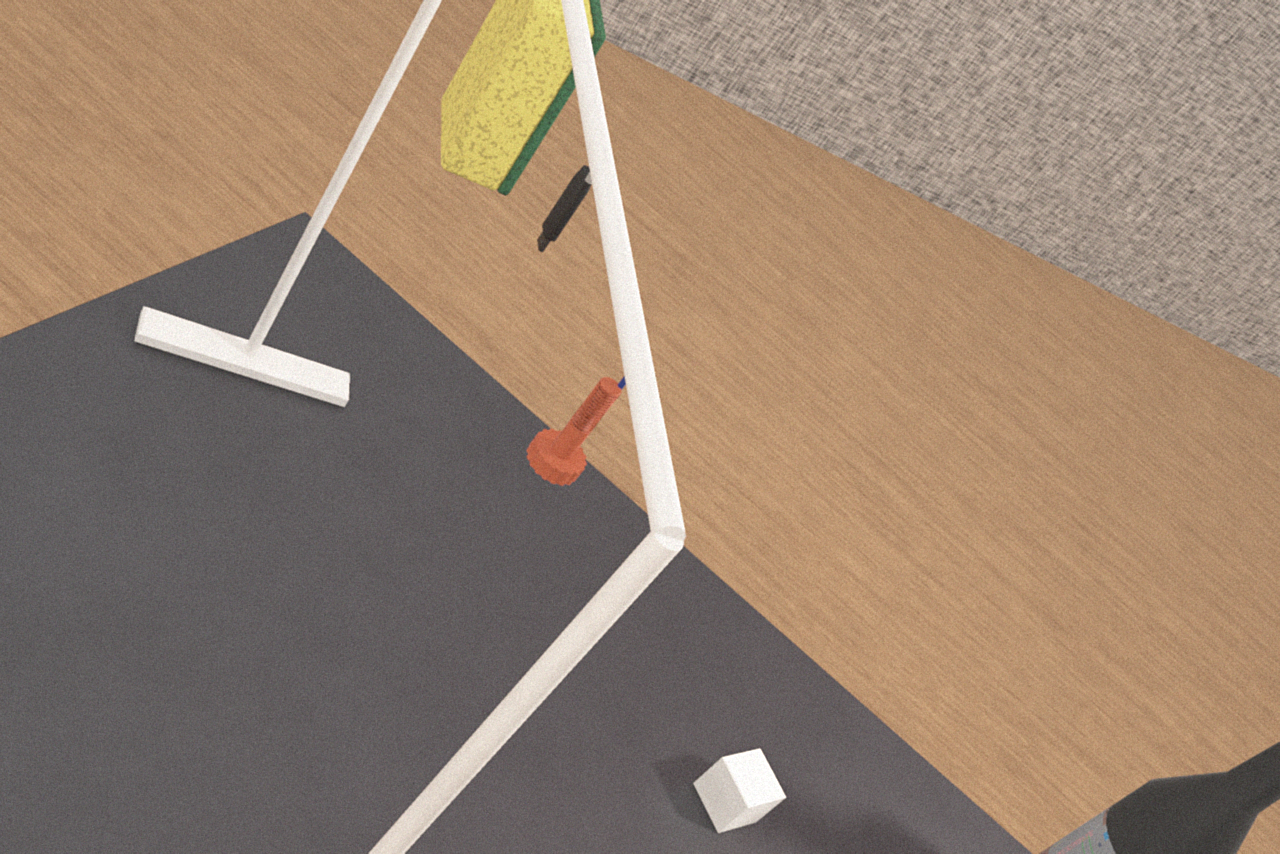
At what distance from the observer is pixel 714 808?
0.935 meters

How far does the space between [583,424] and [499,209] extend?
7.333 feet

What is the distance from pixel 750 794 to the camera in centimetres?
91.9

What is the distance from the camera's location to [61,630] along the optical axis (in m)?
0.765

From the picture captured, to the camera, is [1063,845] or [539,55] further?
[1063,845]

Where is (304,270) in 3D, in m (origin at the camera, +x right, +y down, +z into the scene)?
(-0.283, -0.132, 1.102)

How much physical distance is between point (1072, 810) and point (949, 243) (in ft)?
6.314

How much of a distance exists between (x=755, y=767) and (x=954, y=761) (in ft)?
4.526

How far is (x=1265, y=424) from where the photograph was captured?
4.225m

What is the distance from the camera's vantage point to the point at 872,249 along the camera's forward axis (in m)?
3.458

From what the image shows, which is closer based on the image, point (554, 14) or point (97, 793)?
point (554, 14)

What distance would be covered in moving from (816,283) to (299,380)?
2275 mm

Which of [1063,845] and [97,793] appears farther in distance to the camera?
[1063,845]

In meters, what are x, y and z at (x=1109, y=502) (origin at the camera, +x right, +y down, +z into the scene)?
(1.151, 0.185, 3.207)

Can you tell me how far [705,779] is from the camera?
942mm

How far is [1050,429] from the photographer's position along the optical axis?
330.6cm

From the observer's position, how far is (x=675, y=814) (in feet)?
3.030
